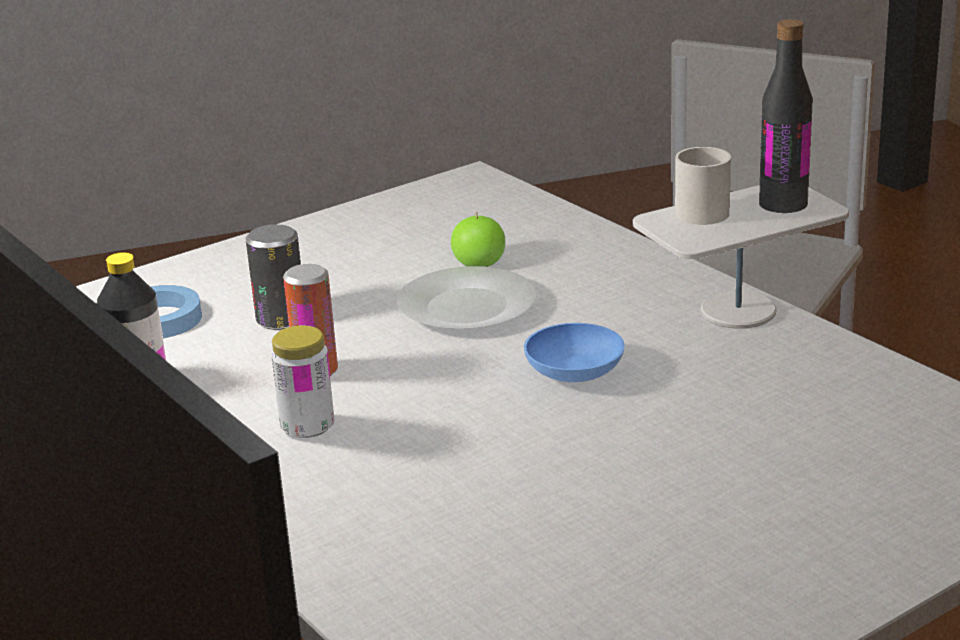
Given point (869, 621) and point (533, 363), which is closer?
point (869, 621)

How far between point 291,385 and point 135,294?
9.35 inches

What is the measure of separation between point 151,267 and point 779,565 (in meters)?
1.066

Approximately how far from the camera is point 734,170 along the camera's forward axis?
335.5cm

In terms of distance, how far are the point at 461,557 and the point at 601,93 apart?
3.384 metres

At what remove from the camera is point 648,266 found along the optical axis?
2157 millimetres

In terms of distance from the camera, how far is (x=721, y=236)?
190.8 cm

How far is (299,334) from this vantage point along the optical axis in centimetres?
177.4

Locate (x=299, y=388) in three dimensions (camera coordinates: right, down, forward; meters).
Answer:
(-0.199, 0.076, 1.764)

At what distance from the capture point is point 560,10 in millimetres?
4662

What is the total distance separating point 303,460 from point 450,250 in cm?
56.2

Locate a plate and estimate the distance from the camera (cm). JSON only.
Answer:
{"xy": [466, 297], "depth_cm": 209.0}

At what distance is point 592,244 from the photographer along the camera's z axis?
222.9 centimetres

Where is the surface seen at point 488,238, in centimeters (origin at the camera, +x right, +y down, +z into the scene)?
(1.1, -10.9, 213.7)

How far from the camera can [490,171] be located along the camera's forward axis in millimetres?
2493

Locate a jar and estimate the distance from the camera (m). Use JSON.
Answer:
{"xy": [302, 381], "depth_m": 1.760}

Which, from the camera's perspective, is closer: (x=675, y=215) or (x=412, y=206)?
(x=675, y=215)

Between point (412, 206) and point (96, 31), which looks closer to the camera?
point (412, 206)

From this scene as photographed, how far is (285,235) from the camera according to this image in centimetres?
200.5
